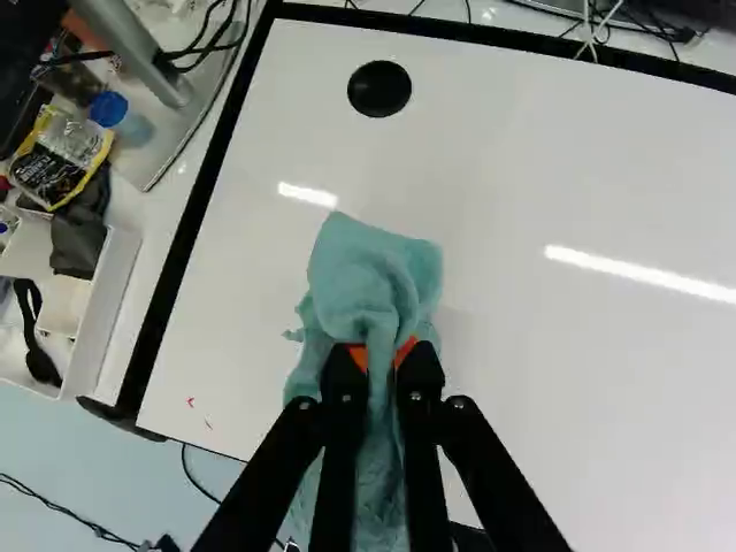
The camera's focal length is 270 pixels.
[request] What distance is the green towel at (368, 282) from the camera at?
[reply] Approx. 13.5 centimetres
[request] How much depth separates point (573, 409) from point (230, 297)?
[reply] Approx. 4.9 centimetres
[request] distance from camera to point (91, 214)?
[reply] Approx. 37.4 centimetres
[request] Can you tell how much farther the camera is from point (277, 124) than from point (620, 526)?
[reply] Approx. 10.6 centimetres
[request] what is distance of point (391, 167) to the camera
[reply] Approx. 35.9 centimetres
